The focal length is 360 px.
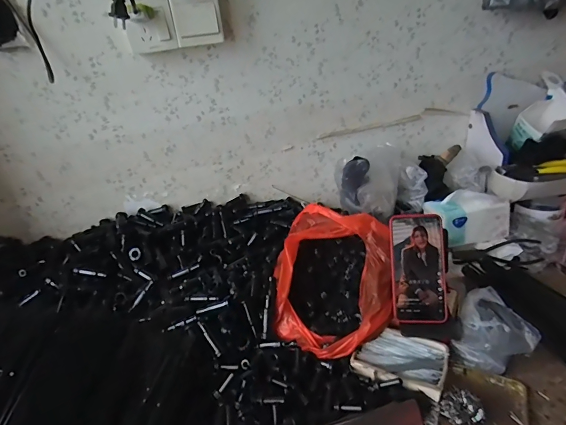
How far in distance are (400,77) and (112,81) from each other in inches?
24.27

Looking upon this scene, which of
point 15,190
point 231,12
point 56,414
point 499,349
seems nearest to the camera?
point 56,414

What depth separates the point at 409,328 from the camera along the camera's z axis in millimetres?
565

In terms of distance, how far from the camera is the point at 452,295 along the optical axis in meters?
0.619

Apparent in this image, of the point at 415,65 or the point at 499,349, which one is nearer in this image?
the point at 499,349

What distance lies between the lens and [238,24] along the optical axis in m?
0.716

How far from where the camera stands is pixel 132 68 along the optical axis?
72.0cm

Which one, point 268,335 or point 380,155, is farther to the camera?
point 380,155

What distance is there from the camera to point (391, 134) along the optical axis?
877 mm

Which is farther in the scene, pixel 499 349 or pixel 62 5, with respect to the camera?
pixel 62 5

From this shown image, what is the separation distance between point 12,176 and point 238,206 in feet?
1.571

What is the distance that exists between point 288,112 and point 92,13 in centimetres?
41.5

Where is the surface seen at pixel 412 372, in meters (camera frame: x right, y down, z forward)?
(0.186, 0.230, 0.524)

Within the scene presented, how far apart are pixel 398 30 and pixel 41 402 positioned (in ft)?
2.911

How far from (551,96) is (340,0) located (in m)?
0.539

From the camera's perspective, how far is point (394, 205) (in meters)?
0.816

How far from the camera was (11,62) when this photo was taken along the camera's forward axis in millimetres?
674

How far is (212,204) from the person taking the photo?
877 millimetres

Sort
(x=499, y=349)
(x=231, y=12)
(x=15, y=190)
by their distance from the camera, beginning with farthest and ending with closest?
(x=15, y=190) → (x=231, y=12) → (x=499, y=349)

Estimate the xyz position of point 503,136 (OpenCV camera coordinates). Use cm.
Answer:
(54.8, -18.9, 90.7)

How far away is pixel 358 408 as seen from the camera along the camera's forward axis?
1.613ft

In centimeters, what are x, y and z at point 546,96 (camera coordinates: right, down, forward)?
(61.7, -27.1, 85.3)

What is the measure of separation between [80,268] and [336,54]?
67.8 cm
